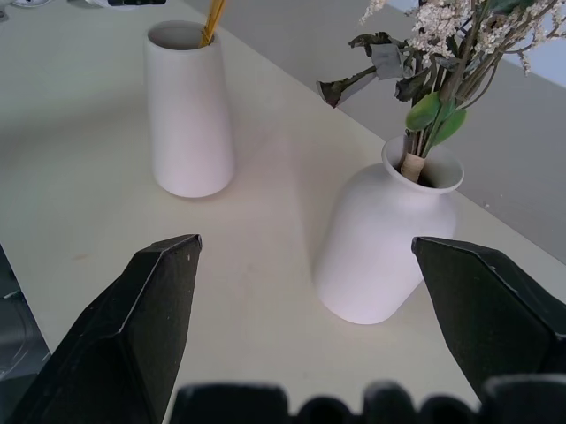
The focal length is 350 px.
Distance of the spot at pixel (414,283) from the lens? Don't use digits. two hundred forty-six millimetres
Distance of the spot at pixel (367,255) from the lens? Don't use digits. two hundred twenty-eight millimetres
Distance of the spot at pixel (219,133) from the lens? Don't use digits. three hundred seven millimetres
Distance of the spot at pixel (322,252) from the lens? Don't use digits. two hundred seventy-nine millimetres
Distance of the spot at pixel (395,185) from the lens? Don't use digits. two hundred three millimetres
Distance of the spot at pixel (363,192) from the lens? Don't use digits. two hundred twenty-one millimetres
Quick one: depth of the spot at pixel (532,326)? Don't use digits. sixty-one millimetres
